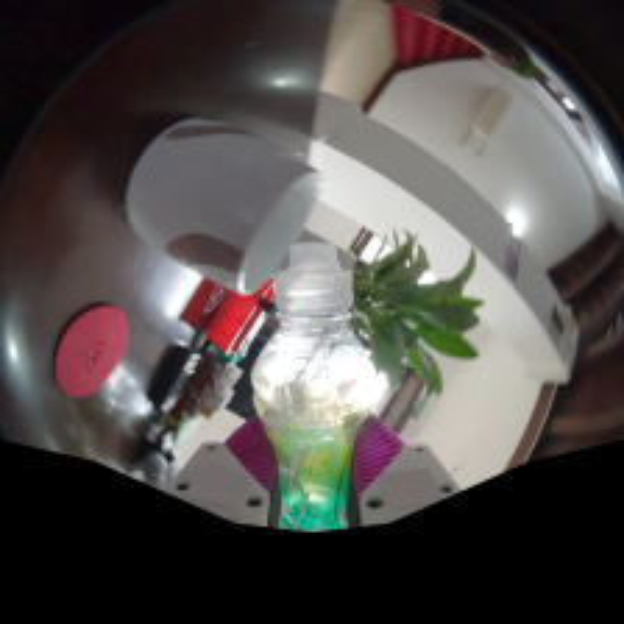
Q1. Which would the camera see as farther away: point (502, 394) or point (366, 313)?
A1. point (502, 394)

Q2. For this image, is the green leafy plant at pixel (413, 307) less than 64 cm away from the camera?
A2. yep

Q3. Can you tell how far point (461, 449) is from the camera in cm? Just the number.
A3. 225.4

